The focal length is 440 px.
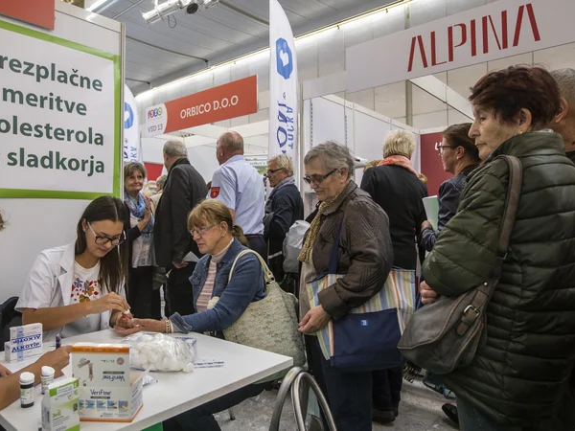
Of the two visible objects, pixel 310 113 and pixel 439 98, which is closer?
pixel 310 113

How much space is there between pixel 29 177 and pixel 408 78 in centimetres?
235

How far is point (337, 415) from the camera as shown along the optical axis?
1.76 meters

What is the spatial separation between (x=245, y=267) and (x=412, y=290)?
2.27ft

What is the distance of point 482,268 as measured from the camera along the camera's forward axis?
111 centimetres

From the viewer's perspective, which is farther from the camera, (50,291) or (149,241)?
(149,241)

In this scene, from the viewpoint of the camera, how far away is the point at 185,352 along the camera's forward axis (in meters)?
1.42

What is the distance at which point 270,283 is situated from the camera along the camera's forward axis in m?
1.94

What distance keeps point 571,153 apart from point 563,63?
740 centimetres

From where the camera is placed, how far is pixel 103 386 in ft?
3.46

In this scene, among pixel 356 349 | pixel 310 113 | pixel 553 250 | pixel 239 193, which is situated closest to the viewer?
pixel 553 250

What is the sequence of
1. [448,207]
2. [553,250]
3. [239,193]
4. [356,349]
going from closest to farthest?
[553,250] < [356,349] < [448,207] < [239,193]

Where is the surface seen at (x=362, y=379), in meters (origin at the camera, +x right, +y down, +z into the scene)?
(0.30, 0.66, 1.79)

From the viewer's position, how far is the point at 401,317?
5.68ft

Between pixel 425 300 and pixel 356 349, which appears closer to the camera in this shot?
pixel 425 300

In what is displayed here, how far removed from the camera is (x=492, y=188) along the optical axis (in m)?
1.12

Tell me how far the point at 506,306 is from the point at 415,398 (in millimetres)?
2090

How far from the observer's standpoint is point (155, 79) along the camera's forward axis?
1172 centimetres

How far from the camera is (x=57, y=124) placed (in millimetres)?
2113

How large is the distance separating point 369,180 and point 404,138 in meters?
0.36

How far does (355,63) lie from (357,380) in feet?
7.57

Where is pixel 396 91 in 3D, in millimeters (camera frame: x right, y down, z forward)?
(2276, -2603, 9379)

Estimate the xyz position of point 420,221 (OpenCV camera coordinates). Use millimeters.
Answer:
(850, 40, 2873)
